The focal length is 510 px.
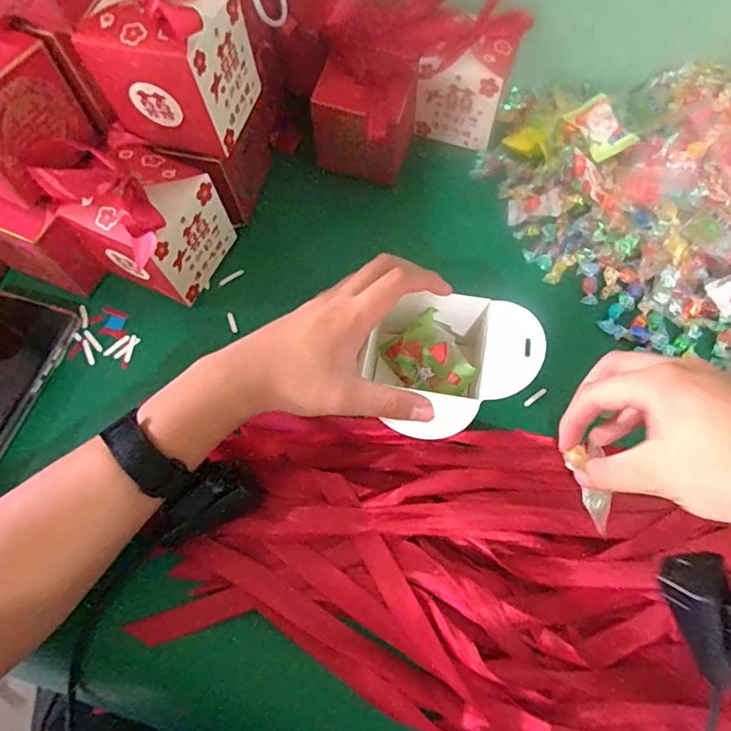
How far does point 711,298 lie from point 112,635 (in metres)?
0.546

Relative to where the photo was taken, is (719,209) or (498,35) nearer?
(719,209)

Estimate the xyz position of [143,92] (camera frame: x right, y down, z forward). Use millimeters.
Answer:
(-156, -195, 372)

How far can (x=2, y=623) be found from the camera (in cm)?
32.9

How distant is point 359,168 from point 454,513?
32.6cm

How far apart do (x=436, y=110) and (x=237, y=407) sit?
0.364m

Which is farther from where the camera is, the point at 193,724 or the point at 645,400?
the point at 193,724

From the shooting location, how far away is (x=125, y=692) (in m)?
0.383

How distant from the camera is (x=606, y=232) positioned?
46.2 cm

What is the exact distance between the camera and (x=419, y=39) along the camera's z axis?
0.464 meters

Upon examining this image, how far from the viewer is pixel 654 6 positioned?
1.410ft

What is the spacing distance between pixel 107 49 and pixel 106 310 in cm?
20.2

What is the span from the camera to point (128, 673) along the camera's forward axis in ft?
1.250

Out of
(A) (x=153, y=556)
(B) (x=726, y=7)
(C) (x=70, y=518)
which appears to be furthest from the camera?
(B) (x=726, y=7)

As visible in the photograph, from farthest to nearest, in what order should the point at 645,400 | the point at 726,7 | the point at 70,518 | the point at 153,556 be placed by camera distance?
the point at 726,7
the point at 153,556
the point at 70,518
the point at 645,400

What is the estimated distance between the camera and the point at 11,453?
418 millimetres

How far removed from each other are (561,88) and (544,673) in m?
0.530

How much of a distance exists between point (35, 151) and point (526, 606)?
18.47 inches

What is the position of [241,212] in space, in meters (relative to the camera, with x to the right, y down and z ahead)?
(-0.113, -0.143, 0.481)

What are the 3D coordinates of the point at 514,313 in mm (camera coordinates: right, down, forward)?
(107, -37, 354)

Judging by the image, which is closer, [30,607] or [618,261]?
[30,607]

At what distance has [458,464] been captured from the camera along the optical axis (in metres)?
0.387

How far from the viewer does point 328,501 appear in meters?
0.376
